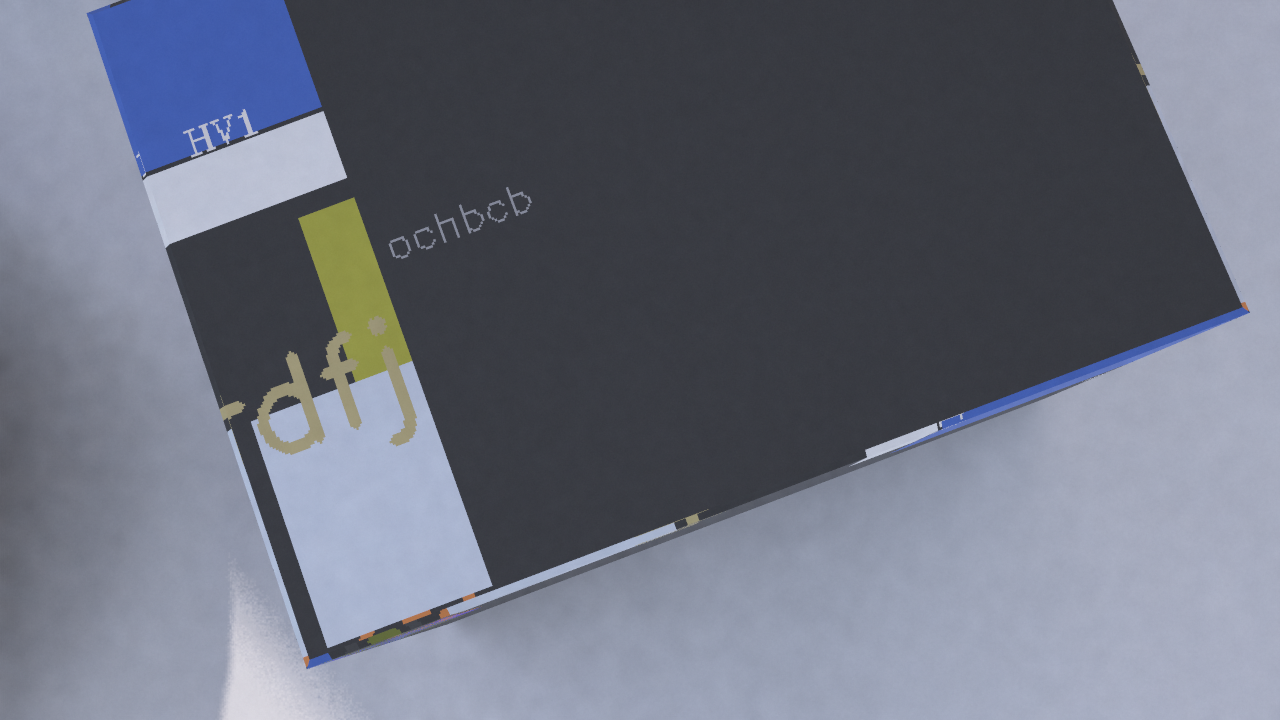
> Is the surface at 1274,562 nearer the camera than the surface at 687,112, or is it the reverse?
The surface at 687,112.
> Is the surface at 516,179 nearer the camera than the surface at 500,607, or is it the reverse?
The surface at 516,179.
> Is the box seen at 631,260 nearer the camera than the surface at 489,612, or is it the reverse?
The box seen at 631,260.
